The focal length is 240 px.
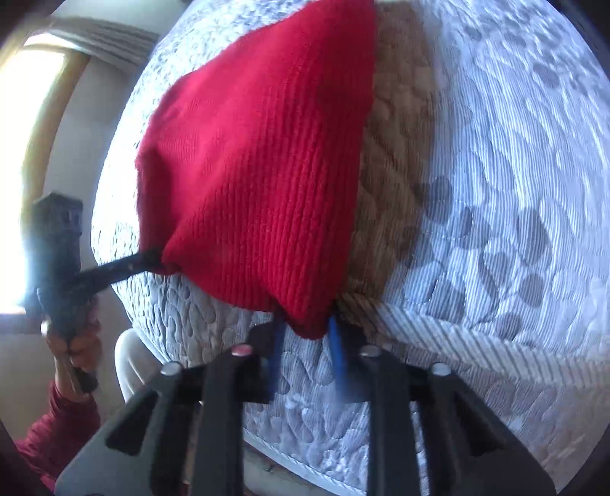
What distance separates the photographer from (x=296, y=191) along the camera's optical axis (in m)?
0.11

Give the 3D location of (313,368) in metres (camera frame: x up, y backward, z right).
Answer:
(-0.075, -0.138, 0.005)

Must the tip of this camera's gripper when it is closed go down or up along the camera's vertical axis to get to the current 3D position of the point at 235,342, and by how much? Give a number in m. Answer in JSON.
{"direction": "down", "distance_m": 0.036}

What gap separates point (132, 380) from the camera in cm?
25.1

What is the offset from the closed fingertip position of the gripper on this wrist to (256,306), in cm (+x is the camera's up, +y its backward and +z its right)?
(0.3, -0.5, -3.0)

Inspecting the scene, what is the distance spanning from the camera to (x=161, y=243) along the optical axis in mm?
188

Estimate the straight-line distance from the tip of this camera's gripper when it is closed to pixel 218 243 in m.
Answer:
0.07

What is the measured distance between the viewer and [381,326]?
4.61 inches

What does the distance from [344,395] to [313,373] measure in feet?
0.24

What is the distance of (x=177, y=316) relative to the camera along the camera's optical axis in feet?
0.70

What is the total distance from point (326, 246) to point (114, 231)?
1.468 feet

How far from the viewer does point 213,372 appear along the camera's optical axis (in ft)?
0.22

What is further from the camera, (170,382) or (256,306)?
(256,306)

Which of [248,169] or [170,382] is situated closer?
[170,382]

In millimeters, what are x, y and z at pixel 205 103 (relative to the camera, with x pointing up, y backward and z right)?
(130, -163, -88)

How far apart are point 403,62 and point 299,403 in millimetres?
253

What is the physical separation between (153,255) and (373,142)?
19.6 cm

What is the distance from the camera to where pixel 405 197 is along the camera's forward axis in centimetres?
11.6

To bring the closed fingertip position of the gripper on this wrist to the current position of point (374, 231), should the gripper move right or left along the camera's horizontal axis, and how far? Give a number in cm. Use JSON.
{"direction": "right", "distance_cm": 3.6}

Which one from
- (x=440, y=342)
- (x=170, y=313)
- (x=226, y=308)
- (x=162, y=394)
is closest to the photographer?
(x=162, y=394)

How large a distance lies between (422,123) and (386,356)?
124 mm

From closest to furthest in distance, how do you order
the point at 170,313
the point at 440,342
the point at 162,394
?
the point at 162,394 → the point at 440,342 → the point at 170,313

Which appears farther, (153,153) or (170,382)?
(153,153)

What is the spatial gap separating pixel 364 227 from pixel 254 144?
0.07 meters

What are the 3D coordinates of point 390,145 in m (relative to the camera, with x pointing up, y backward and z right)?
(0.062, -0.120, 0.049)

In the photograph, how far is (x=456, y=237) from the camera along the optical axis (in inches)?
3.95

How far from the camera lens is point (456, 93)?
0.10 m
